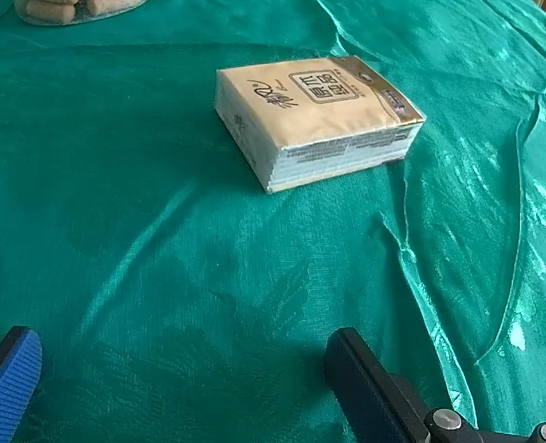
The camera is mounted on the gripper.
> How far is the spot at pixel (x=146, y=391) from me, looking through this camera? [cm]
approximately 9.9 centimetres
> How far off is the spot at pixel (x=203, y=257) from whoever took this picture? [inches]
approximately 5.0 inches
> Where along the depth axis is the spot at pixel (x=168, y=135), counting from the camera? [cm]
approximately 15.9 centimetres
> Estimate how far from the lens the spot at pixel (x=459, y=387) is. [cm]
approximately 11.2 centimetres
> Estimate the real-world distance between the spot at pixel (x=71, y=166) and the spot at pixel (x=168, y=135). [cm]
approximately 4.0 centimetres
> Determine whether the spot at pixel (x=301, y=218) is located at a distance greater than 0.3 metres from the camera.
no
